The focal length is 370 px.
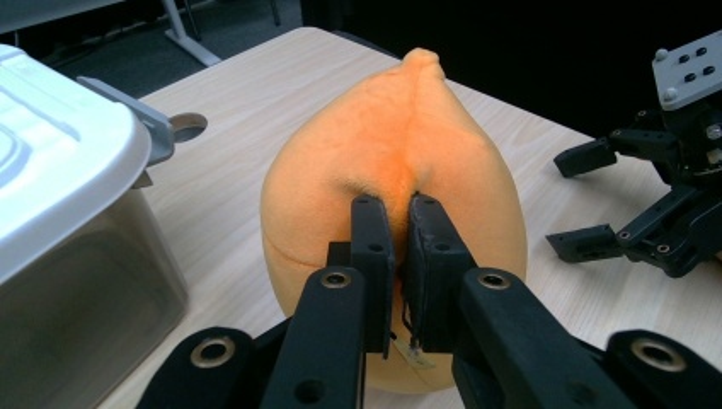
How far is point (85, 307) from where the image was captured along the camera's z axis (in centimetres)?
16.4

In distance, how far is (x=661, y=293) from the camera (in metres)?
0.244

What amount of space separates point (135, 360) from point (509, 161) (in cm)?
32.1

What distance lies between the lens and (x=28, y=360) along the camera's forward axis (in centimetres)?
15.4

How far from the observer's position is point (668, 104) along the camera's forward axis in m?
0.191

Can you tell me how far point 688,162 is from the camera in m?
0.218

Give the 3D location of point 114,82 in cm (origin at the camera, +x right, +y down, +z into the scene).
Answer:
(-108.1, -53.4, 161.7)

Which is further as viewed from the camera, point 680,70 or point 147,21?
point 147,21

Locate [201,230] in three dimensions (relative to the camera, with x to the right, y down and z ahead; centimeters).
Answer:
(-12.1, 2.1, 28.2)

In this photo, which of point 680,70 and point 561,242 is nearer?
point 680,70

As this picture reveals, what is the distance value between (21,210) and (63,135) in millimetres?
47

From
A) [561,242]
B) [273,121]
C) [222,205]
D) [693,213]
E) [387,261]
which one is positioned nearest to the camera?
[387,261]

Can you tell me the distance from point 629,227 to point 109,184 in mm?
266

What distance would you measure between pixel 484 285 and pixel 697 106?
20.3 centimetres

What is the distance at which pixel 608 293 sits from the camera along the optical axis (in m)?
0.244

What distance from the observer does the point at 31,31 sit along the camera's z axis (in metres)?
1.697

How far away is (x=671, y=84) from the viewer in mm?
197

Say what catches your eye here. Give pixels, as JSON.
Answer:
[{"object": "orange plush", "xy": [401, 161]}]
